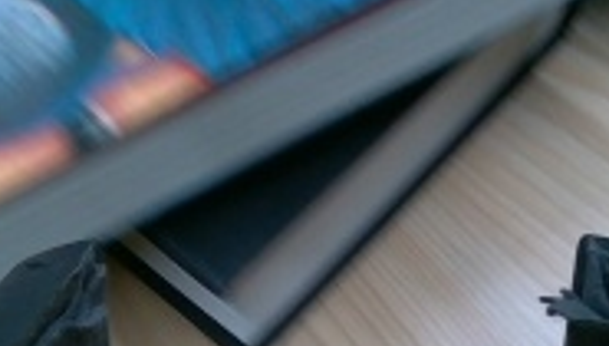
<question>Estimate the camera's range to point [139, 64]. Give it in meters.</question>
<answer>~0.124 m</answer>
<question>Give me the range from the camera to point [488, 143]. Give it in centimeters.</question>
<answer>~20.4 cm</answer>
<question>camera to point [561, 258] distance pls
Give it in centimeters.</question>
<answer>~18.1 cm</answer>
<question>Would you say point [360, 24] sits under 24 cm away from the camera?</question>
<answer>yes</answer>
